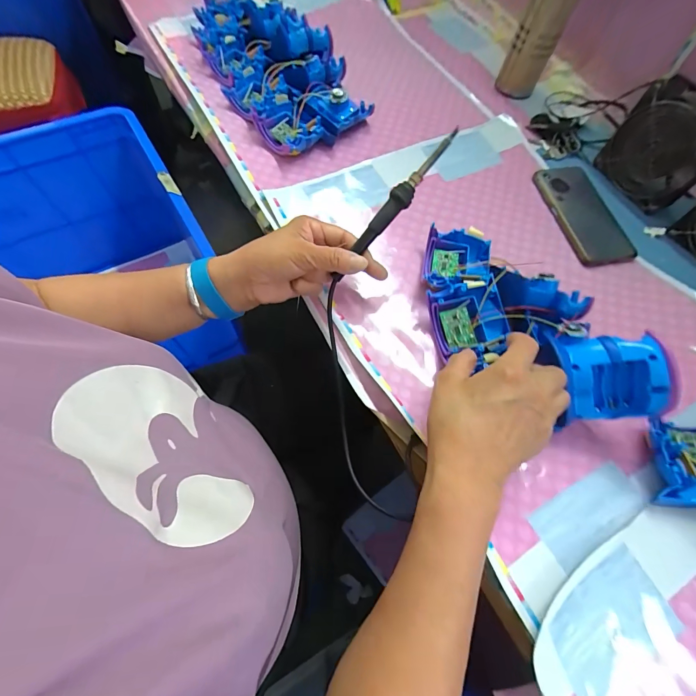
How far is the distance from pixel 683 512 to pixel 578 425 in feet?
0.344

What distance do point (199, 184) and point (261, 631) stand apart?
157.9cm

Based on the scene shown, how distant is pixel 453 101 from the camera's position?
1.860 feet

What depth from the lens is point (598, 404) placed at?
0.324 meters

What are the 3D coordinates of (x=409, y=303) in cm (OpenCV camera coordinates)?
(7.4, -5.4, 42.6)

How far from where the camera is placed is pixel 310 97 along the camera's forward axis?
1.600 feet

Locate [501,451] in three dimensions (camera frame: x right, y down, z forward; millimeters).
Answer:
(110, 74, 254)

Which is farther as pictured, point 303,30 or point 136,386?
point 303,30

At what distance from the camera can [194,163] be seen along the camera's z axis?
1.402 m

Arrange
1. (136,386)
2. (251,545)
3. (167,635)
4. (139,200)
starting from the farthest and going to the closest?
(139,200) → (136,386) → (251,545) → (167,635)

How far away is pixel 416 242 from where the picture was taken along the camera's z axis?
453 millimetres

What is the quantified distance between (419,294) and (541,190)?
0.845 feet

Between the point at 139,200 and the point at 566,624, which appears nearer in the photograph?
the point at 566,624

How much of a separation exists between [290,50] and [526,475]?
2.102 ft

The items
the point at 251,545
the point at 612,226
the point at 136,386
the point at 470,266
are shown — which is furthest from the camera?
the point at 612,226

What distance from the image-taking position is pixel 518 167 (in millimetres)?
520

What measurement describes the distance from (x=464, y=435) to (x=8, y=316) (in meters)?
0.306

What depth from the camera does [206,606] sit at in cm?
18.3

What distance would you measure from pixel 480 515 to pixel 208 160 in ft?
5.007

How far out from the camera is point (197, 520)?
21.7 centimetres

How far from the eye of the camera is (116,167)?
71.2cm

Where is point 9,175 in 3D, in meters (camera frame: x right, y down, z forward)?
(-0.625, -0.318, 0.654)

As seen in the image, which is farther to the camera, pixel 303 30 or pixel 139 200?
pixel 139 200
